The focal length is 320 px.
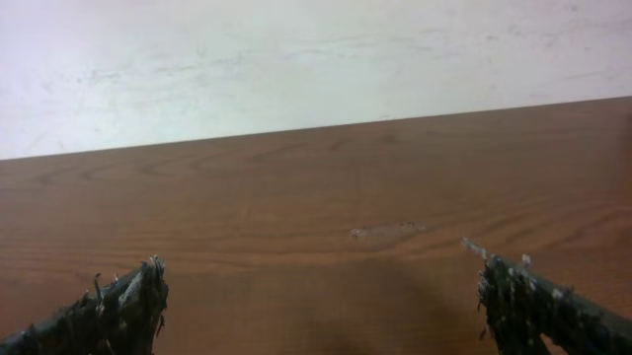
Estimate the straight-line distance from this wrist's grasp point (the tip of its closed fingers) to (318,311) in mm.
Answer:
204

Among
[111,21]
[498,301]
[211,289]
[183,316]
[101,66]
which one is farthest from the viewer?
[101,66]

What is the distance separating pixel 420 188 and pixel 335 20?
31.3cm

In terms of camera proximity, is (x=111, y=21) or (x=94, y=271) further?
(x=111, y=21)

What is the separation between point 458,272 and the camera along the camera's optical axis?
0.975 feet

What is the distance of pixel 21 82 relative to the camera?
590 mm

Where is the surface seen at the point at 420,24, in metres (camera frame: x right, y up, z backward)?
(0.177, 0.251, -0.528)

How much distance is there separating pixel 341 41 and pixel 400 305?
434 millimetres

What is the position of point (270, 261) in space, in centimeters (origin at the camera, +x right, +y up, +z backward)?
(-4.5, -9.1, -33.7)

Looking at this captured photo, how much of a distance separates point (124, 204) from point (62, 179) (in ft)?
0.632

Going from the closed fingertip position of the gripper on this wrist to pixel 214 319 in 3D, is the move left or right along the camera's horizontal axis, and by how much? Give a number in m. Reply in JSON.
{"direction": "left", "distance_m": 0.088}

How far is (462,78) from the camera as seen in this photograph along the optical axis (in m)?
0.572

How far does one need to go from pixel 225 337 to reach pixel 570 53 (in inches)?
26.88

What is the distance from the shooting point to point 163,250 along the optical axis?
0.369 metres

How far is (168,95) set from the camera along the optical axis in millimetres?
597

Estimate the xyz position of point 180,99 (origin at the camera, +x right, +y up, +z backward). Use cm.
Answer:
(-25.0, 14.4, -60.0)

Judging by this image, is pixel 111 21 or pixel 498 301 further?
pixel 111 21

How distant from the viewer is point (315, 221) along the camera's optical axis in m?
0.385

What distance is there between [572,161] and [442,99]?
231 mm

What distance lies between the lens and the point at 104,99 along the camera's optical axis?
1.980 feet

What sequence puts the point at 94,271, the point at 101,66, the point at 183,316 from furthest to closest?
the point at 101,66
the point at 94,271
the point at 183,316

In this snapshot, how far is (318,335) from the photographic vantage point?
261 millimetres

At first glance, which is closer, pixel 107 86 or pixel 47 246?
pixel 47 246

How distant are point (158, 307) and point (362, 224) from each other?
11.62 inches

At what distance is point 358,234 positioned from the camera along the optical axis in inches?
14.11

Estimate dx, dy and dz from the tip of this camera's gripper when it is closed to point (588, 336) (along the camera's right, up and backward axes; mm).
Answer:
(52, 5, 35)

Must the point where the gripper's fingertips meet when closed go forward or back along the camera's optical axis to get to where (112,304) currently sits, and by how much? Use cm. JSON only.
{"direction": "back", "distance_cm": 1.9}
